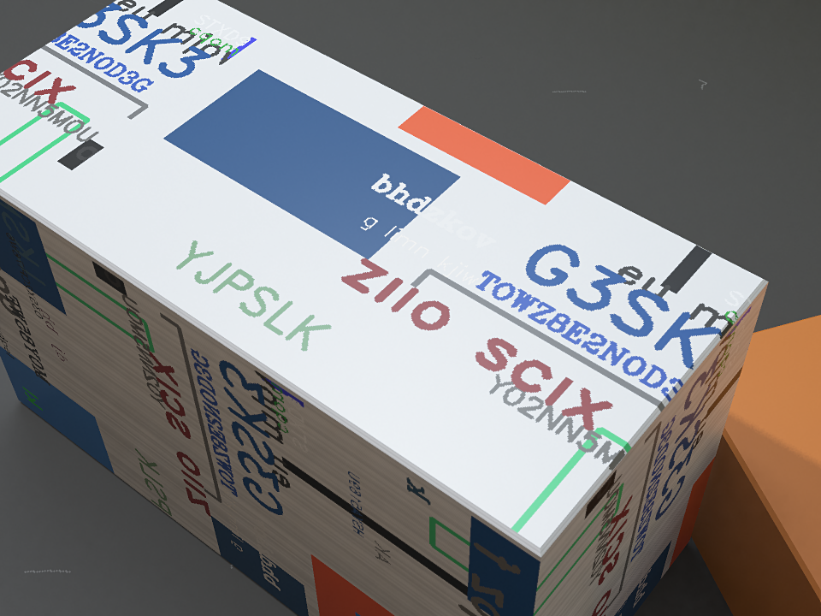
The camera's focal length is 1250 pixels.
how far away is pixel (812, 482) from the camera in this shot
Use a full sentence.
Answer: By my estimate, pixel (812, 482) is 240 mm from the camera.
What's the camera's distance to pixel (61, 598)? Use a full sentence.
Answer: The camera is separated from pixel (61, 598) by 271 mm.
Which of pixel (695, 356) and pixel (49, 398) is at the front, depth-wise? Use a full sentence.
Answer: Of pixel (695, 356) and pixel (49, 398), the camera is closer to pixel (695, 356).
